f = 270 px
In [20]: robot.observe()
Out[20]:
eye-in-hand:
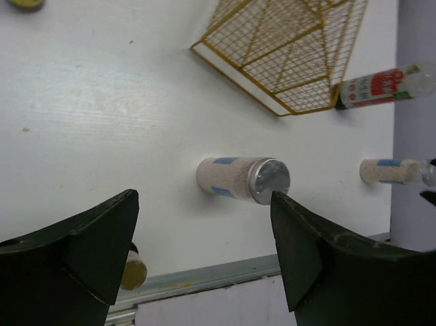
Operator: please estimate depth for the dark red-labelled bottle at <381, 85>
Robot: about 50.3 cm
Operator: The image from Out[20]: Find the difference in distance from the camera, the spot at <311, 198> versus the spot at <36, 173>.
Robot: about 25.2 cm
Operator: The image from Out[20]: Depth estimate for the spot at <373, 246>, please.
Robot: about 7.2 cm
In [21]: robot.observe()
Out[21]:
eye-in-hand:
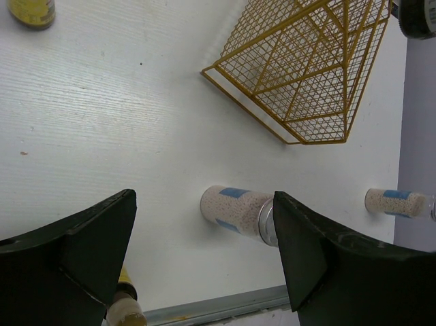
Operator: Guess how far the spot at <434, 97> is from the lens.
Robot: about 72.4 cm
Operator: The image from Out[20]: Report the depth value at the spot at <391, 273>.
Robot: about 4.7 cm
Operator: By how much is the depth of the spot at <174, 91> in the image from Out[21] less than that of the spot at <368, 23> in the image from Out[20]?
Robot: 28.3 cm
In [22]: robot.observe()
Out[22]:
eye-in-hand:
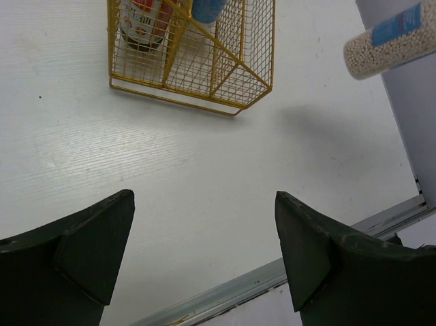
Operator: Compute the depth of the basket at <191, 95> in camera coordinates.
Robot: about 41.6 cm
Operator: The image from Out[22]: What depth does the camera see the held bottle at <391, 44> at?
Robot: about 33.2 cm
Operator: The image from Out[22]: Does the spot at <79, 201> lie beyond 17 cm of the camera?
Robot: yes
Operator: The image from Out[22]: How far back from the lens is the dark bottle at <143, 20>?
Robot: about 32.6 cm
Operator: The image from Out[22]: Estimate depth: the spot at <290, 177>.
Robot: about 50.8 cm
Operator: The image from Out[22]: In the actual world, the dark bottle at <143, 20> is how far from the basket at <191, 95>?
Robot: about 12.4 cm
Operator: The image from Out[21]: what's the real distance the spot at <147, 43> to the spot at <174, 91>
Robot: about 7.4 cm
